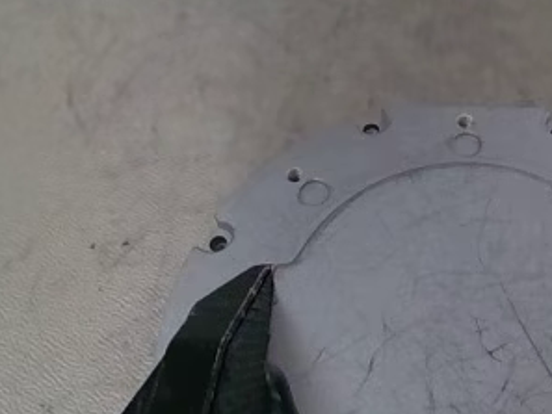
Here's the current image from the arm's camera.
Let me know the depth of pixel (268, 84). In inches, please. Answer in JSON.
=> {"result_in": 7.1}
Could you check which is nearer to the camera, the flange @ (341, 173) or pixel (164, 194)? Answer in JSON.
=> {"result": "flange @ (341, 173)"}
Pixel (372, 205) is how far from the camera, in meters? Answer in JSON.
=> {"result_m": 0.113}
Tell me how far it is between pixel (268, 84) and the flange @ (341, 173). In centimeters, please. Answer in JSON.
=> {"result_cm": 6.7}
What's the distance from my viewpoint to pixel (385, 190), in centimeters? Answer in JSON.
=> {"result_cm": 11.5}
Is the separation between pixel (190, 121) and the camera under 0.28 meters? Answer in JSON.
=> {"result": true}
